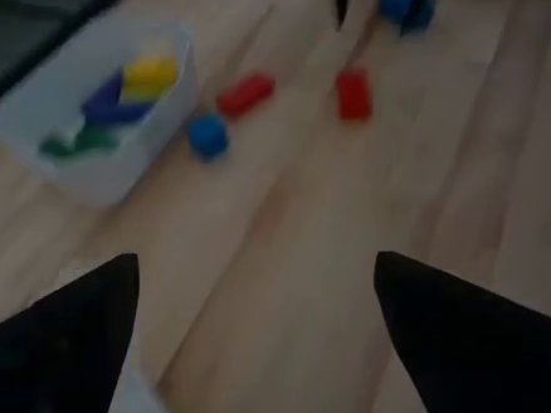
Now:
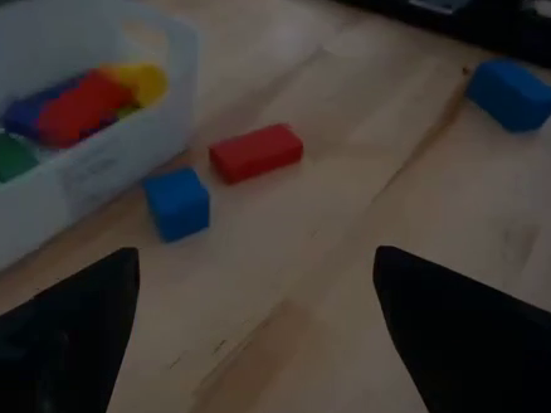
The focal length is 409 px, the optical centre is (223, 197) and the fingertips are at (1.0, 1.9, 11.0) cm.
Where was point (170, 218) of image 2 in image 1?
[205, 148]
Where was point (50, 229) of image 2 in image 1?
[139, 172]
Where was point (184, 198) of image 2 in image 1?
[210, 134]
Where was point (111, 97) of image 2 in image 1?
[145, 85]
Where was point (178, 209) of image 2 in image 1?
[208, 142]
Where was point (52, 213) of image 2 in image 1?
[138, 163]
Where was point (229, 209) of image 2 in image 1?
[238, 133]
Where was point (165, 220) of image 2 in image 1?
[202, 150]
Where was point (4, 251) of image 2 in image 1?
[117, 189]
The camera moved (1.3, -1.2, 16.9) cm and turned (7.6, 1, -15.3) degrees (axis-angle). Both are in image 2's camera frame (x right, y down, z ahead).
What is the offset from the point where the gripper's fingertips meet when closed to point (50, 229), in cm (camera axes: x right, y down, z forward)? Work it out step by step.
In image 1: (139, 172)
Lens distortion: small
Corrected for the turn = (139, 172) rotated by (-7.6, -1, 15.3) degrees = (134, 203)
Disparity in x = 134 − 50 = 84 px
Pixels from centre = 134 − 223 = -89 px
Depth = (focal length × move right − pixels from centre × move ahead) / disparity = (409 × 1.3 − (-89) × 16.9) / 84 = (531.7 − (-1504.1)) / 84 = 2035.8 / 84 = 24.2 cm
Right of the camera = (x − centre x) × depth / focal length = (50 − 223) × 24.2 / 409 = -10.2 cm
Down from the camera = (y − centre y) × depth / focal length = (229 − 197) × 24.2 / 409 = 1.9 cm
From the fingertips = (right, down, depth) − fingertips = (-10.2, 1.9, 24.2) − (1.0, 1.9, 11.0) = (-11.2, 0.0, 13.2) cm
Between the fingers? no
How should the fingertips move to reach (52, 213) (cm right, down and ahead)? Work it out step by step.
In image 1: (138, 163)
Lens distortion: small
Corrected for the turn = (138, 163) rotated by (-7.6, -1, 15.3) degrees = (136, 195)
Disparity in x = 136 − 52 = 84 px
Pixels from centre = 136 − 223 = -87 px
Depth = (focal length × move right − pixels from centre × move ahead) / disparity = (409 × 1.3 − (-87) × 16.9) / 84 = (531.7 − (-1470.3)) / 84 = 2002 / 84 = 23.8 cm
Right of the camera = (x − centre x) × depth / focal length = (52 − 223) × 23.8 / 409 = -10.0 cm
Down from the camera = (y − centre y) × depth / focal length = (213 − 197) × 23.8 / 409 = 0.9 cm
From the fingertips = (right, down, depth) − fingertips = (-10.0, 0.9, 23.8) − (1.0, 1.9, 11.0) = (-11.0, -1.0, 12.8) cm
Between the fingers? no
